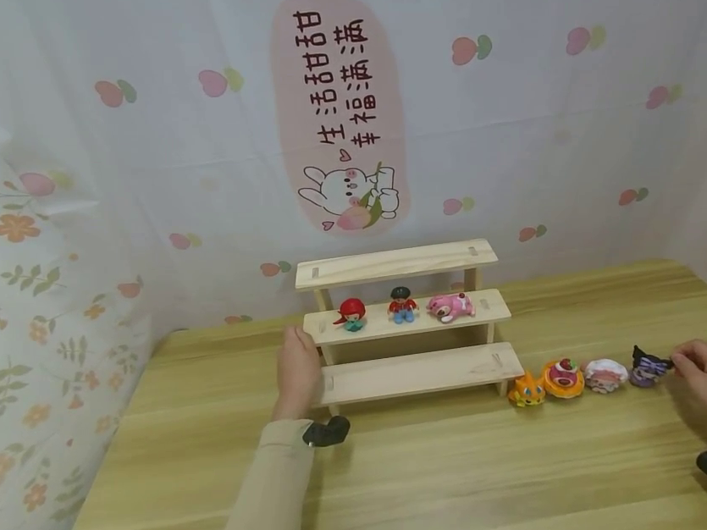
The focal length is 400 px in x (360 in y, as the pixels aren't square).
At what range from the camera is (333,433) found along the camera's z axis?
0.489m

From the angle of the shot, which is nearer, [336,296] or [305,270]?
[305,270]

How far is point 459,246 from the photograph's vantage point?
60.8 cm

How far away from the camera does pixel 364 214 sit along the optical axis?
0.619 metres

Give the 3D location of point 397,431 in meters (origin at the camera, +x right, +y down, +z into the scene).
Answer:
(0.061, 0.253, 0.549)

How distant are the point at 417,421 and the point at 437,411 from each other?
0.112ft

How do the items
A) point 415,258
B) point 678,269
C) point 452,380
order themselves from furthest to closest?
point 678,269
point 415,258
point 452,380

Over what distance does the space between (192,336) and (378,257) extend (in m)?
0.392

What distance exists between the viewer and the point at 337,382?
570mm

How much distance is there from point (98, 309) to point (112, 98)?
33.4cm

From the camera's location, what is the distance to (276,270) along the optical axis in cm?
68.5

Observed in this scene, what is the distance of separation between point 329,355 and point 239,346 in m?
0.211

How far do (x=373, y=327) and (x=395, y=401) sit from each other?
0.130 metres

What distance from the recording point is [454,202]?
60.7cm

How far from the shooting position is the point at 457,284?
2.464ft

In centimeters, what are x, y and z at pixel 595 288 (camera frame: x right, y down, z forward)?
(43.2, 4.6, 68.1)

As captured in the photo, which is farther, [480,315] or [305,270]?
[305,270]

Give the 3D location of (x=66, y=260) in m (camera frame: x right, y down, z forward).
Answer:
(-0.376, -0.007, 0.551)

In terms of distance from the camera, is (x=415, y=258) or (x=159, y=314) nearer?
(x=415, y=258)

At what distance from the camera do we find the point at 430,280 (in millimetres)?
748

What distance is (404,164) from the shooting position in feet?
1.848

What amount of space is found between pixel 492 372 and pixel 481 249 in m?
0.195

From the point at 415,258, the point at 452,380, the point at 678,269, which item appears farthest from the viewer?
the point at 678,269
